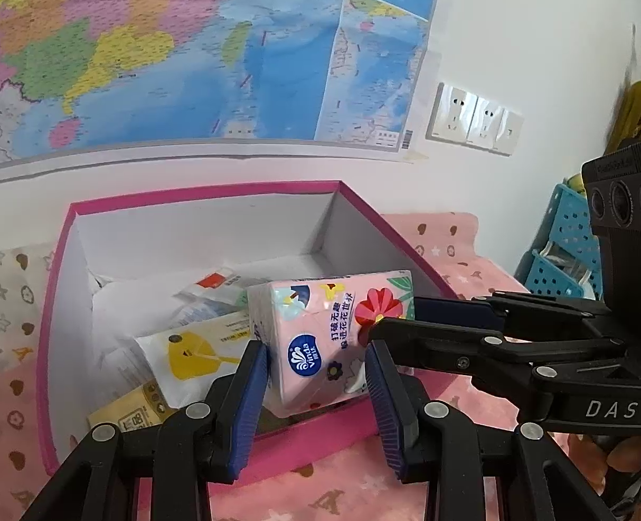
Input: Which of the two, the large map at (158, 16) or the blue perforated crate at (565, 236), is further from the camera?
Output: the blue perforated crate
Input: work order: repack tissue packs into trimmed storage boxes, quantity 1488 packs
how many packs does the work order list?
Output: 1488 packs
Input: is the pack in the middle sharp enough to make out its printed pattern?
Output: yes, it's fairly clear
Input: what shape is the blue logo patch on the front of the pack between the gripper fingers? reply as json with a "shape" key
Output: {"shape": "round"}
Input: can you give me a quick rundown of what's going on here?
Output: a black robotic gripper is holding a floral pack at the edge of a white open box with pink trim, which has a few other small packets inside. the box sits on a patterned pink cloth, with a colourful map and some switches or sockets on the white wall behind it.
